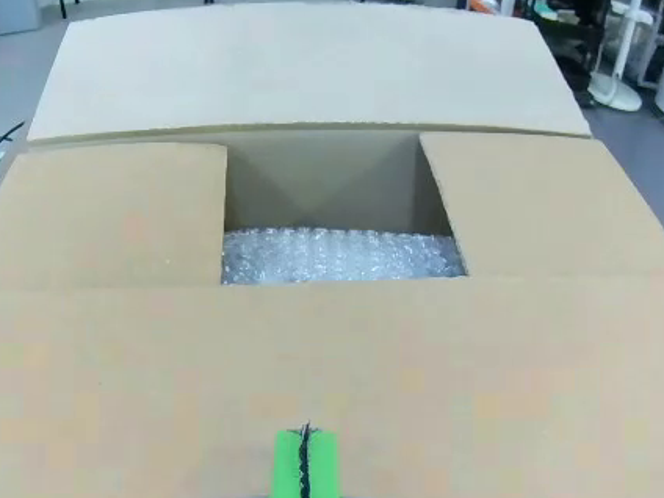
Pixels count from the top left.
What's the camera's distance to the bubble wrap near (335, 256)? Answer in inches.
11.1in
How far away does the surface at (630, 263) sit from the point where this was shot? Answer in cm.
23.3cm
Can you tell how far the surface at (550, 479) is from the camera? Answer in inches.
5.9in
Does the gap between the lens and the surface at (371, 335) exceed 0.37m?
No
